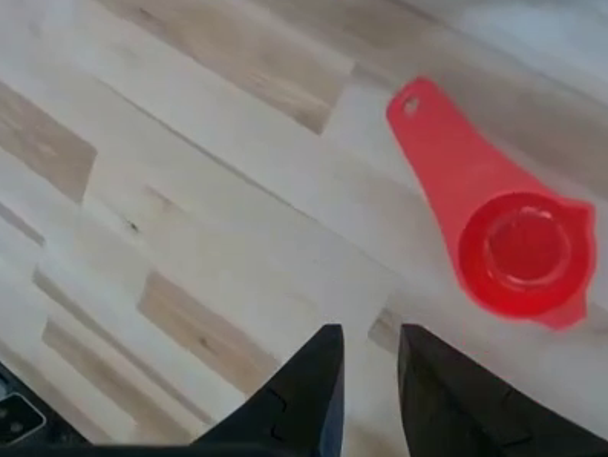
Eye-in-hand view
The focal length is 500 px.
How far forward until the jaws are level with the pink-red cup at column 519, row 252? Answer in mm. Roughly 137 mm.
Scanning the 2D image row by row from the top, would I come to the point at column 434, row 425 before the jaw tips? No.
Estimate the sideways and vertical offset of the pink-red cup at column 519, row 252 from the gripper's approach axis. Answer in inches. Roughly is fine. Move 3 in to the right and 1 in down.
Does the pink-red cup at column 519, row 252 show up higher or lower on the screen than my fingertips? In the photo, the pink-red cup at column 519, row 252 appears higher than the fingertips.
